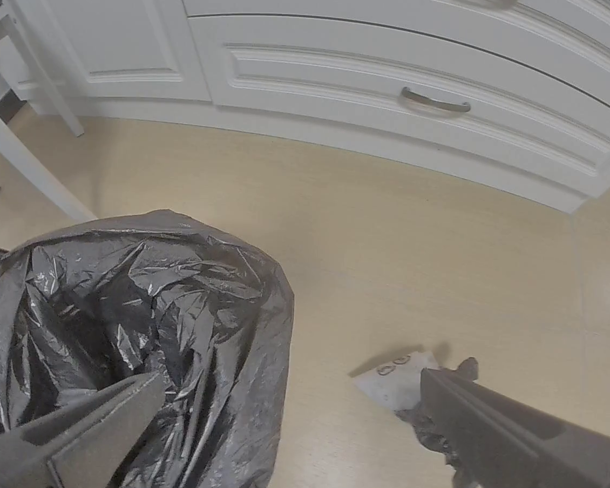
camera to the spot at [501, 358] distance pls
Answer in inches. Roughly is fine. 15 inches
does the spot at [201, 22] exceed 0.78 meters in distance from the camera no
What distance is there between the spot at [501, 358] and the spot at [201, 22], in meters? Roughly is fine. 0.71 meters
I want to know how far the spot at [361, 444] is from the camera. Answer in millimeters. 334 millimeters
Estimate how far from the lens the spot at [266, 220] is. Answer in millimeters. 485 millimeters
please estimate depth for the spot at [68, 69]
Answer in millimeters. 467 millimeters
